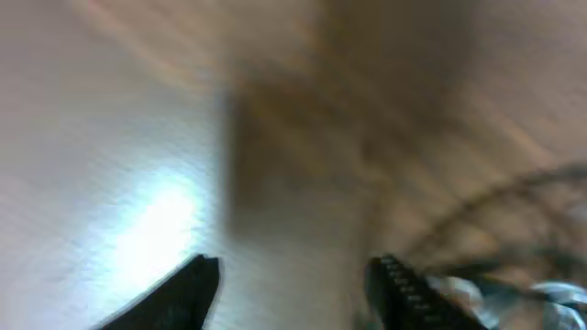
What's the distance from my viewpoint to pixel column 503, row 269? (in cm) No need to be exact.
around 15 cm
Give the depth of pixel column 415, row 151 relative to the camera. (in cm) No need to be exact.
around 13 cm
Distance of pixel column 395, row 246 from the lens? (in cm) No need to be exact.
around 14 cm
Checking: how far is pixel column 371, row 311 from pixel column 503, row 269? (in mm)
around 74 mm
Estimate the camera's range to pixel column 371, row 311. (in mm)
around 150 mm
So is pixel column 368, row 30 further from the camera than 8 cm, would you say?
yes
